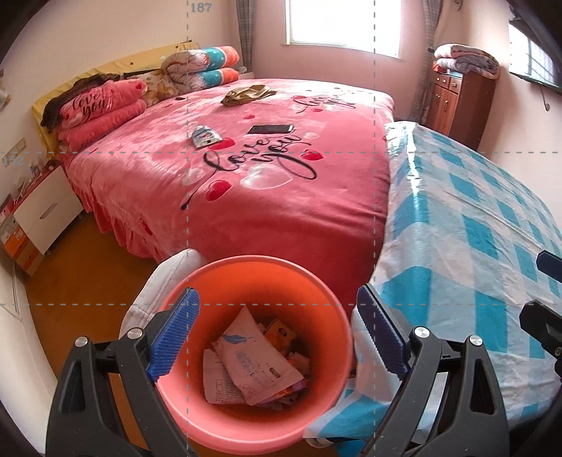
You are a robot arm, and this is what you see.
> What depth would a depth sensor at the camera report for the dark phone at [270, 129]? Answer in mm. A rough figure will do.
631 mm
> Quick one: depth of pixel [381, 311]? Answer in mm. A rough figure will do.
84 mm
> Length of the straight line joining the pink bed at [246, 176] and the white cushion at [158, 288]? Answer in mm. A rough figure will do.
266 mm
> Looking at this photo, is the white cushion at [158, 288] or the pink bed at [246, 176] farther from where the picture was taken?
The pink bed
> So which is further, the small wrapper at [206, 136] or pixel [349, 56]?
Pixel [349, 56]
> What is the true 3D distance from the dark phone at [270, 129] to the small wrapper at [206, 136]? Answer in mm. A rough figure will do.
206 mm
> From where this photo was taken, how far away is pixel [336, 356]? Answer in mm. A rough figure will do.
206 mm
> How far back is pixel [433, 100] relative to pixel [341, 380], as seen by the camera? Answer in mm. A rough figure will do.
1333 mm
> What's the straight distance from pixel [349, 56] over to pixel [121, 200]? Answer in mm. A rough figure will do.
2746 mm
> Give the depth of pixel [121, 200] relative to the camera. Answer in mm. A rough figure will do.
531 mm
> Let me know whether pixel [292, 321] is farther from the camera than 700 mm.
No
